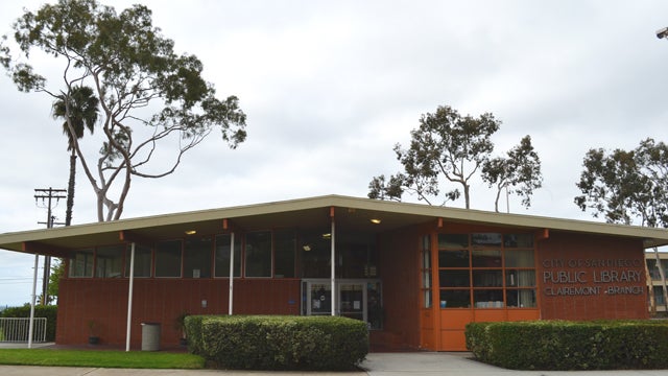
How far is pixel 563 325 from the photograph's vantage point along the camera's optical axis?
12.4 metres

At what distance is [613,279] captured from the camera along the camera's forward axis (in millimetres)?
15672

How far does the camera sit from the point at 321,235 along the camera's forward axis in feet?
60.7

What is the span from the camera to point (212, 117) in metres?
29.7

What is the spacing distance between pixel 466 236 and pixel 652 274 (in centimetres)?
5306

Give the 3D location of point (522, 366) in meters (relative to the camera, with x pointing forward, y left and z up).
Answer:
(12.30, -3.73, -3.52)

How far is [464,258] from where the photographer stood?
15781 mm

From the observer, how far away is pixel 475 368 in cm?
1242

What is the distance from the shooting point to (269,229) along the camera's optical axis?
17906 millimetres

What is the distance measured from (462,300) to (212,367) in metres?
6.58

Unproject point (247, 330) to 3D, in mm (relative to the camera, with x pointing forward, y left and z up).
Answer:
(11930, 1651, -2731)

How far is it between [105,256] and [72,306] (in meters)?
1.72

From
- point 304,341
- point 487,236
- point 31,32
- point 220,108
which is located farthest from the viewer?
point 220,108

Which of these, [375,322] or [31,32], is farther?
[31,32]

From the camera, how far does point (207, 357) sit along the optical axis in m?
12.4

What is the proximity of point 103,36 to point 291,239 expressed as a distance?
43.0 ft

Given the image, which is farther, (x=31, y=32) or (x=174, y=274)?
(x=31, y=32)

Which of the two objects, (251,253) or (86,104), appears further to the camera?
(86,104)

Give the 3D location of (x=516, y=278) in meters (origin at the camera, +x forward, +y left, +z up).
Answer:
(15.77, -4.62, -2.29)

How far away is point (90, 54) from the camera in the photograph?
1007 inches

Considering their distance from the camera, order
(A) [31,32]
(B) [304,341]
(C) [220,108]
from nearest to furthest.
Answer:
(B) [304,341], (A) [31,32], (C) [220,108]

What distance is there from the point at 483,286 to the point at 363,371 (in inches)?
197

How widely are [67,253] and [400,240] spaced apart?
32.3 ft
